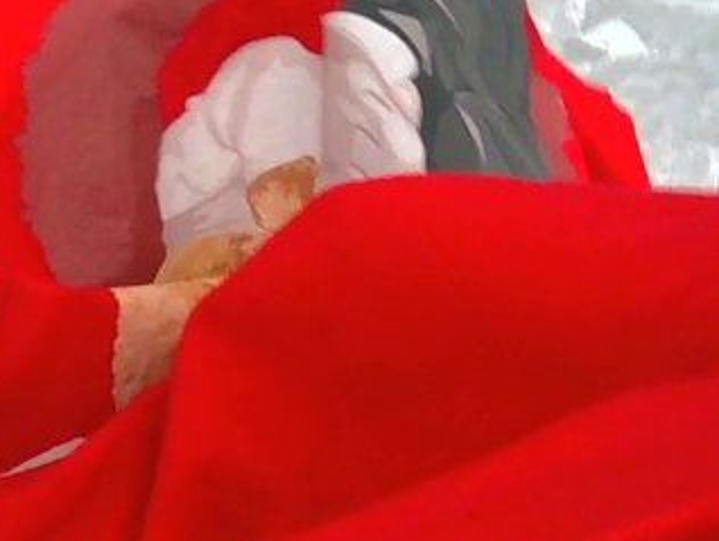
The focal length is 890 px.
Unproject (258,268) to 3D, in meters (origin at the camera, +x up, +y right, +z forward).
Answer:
(0.000, -0.021, 0.183)

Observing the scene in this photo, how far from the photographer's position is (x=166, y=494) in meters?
0.171

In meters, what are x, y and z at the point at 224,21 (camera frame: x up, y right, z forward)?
(0.075, -0.041, 0.267)

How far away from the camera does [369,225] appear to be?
168 mm

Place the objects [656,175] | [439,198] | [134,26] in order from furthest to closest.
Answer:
[656,175], [134,26], [439,198]

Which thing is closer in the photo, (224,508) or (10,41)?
(224,508)

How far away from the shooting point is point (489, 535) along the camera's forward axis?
82 millimetres

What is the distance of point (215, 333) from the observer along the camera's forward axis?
0.611 ft

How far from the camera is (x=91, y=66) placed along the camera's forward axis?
24.8 centimetres

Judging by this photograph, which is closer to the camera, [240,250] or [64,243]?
[64,243]

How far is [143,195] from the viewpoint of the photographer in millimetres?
252

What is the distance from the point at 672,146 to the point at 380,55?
19.1 centimetres

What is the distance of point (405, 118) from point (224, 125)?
0.062 m

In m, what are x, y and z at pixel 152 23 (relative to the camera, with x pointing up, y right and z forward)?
(0.073, -0.061, 0.259)

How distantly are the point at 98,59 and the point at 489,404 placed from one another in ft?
0.518

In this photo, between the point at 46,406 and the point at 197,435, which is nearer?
the point at 197,435

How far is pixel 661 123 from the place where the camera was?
0.394 meters

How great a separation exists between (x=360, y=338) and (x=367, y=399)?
0.012 meters

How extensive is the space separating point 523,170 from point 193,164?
96mm

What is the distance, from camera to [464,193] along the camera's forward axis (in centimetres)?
16.5

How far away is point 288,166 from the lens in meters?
0.273

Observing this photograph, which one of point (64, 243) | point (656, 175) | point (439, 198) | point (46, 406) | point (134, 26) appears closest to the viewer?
point (439, 198)

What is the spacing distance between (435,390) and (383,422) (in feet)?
0.041
